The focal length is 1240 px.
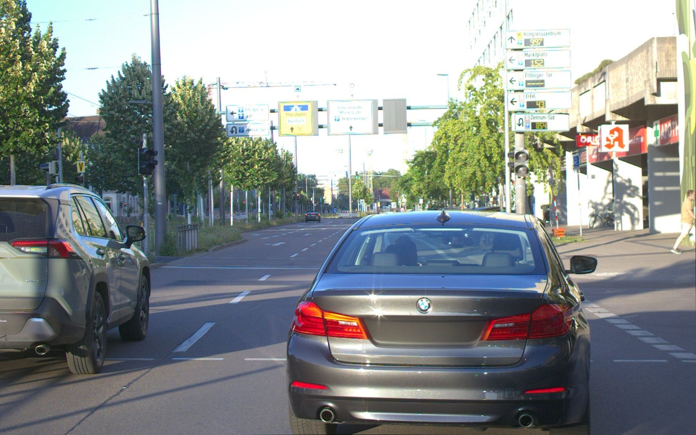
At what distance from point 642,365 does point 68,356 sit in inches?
208

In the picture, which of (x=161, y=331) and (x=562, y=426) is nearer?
(x=562, y=426)

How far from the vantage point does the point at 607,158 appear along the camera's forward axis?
60.0m

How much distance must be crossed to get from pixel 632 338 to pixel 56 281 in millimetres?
7044

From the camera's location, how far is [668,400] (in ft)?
32.3

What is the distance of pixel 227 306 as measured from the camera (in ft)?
59.3

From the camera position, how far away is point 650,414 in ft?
30.0

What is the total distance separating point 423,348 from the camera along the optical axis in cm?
670

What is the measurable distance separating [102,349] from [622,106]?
131 ft

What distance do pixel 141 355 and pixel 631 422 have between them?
5.40m

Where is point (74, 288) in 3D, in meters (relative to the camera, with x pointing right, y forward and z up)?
(-2.19, 10.04, -0.60)

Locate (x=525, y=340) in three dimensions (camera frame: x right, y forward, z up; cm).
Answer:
(96, 661, -68)

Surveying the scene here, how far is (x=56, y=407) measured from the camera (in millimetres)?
9251

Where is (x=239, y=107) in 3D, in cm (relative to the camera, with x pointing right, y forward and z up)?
(-587, 6835, 578)

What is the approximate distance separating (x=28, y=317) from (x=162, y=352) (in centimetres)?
302

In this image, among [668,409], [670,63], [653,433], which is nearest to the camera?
[653,433]

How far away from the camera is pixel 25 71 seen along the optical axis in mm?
27223

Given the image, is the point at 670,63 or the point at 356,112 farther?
the point at 356,112

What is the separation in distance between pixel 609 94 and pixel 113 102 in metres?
20.1

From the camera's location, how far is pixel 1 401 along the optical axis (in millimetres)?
9506

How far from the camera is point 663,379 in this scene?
431 inches

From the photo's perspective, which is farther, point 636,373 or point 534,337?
point 636,373

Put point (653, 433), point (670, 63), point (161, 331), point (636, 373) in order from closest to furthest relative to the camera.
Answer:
point (653, 433), point (636, 373), point (161, 331), point (670, 63)
